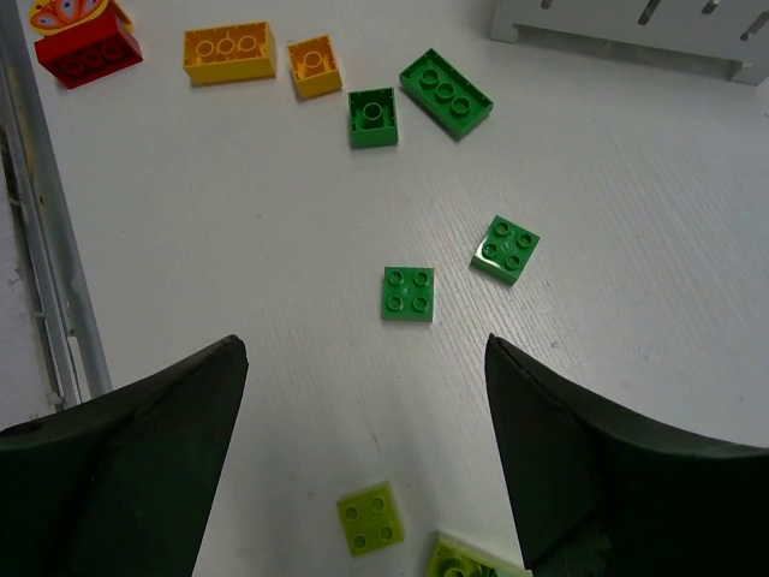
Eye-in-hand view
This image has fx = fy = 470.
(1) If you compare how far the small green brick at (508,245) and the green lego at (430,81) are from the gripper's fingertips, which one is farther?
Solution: green lego
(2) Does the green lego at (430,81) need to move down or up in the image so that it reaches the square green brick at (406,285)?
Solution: down
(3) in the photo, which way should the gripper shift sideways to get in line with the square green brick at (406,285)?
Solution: right
